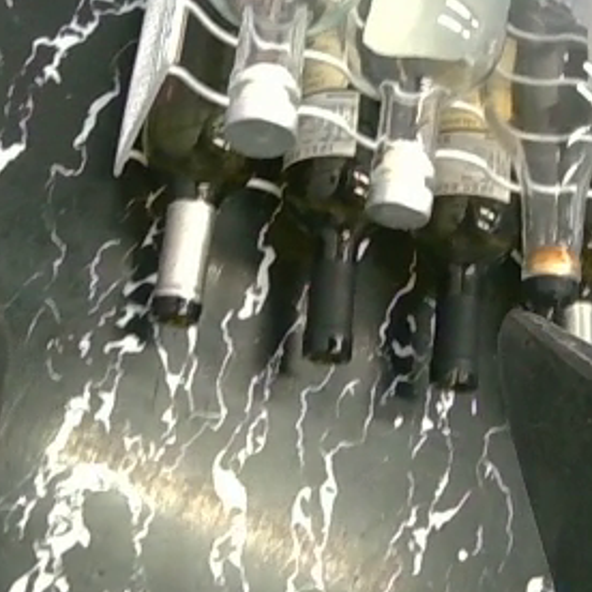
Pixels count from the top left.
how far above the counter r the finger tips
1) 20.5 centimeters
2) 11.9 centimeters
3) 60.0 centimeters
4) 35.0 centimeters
4)

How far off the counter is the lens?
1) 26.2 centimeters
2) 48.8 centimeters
2)

